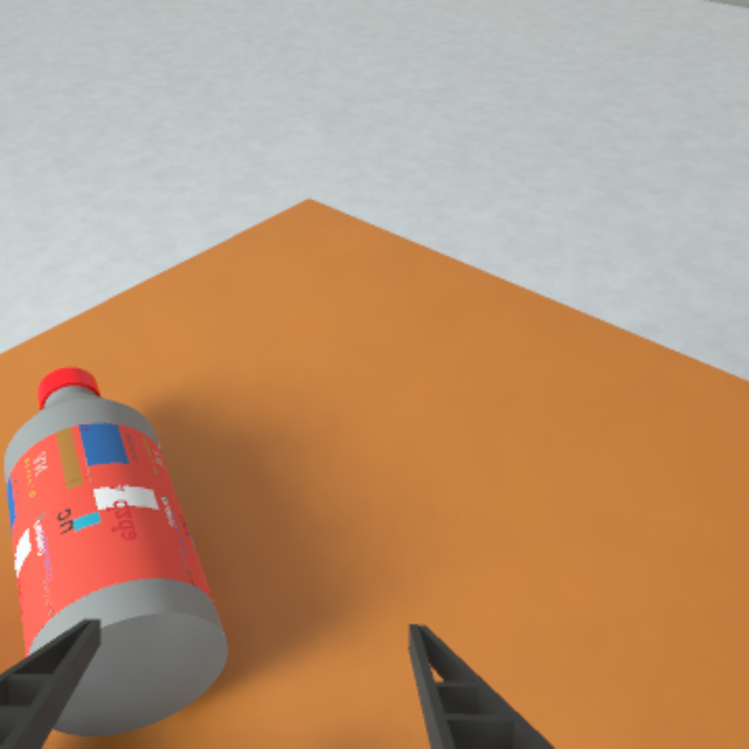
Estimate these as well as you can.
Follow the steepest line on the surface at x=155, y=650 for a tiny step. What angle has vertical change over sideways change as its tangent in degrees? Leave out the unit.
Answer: 90
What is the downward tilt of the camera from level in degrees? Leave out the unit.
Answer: 39
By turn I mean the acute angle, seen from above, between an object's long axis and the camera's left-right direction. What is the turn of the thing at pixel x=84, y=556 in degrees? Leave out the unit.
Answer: 65
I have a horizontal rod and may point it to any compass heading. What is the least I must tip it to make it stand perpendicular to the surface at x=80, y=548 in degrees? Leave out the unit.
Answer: 78
